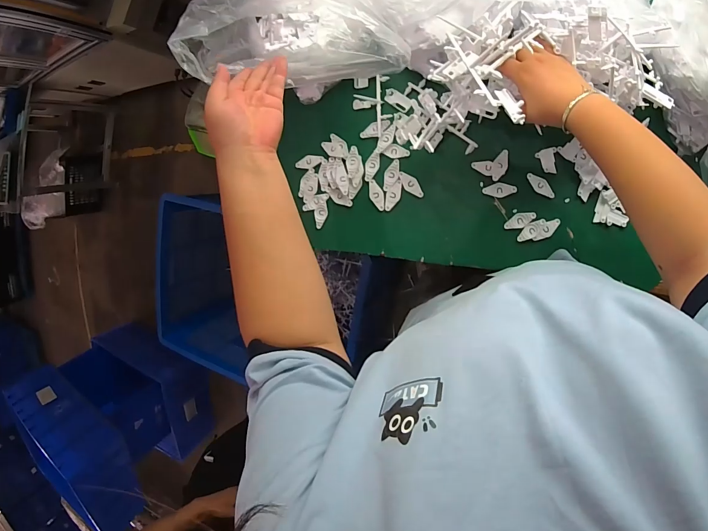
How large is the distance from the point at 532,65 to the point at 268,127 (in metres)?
0.30

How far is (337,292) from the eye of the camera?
1229 mm

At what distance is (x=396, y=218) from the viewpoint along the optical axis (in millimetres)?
618

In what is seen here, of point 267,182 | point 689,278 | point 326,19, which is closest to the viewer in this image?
point 689,278

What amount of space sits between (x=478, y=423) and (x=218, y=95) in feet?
1.20

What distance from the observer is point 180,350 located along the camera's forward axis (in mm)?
1219

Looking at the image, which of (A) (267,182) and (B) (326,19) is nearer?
(A) (267,182)

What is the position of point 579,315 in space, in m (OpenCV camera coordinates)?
(0.154, 0.036, 0.220)

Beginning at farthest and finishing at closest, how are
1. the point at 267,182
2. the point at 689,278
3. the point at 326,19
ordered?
the point at 326,19 > the point at 267,182 > the point at 689,278

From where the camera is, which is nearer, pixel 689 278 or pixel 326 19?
pixel 689 278

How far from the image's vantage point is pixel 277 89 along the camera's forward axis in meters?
0.38

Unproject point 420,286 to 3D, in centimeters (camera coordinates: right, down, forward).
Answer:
(24.7, 7.7, 136.4)

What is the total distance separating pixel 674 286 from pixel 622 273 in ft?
1.04

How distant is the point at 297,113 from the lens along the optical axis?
0.64 metres

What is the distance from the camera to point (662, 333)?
6.80 inches

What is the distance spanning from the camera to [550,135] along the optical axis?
1.655ft

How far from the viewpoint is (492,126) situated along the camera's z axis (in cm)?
53.4

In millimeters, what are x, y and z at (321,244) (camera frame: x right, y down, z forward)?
(-60, -38, 672)

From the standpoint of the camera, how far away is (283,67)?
37.8 centimetres

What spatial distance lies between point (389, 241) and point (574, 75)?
39.4cm

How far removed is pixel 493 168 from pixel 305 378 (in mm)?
434

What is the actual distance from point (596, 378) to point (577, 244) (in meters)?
0.42
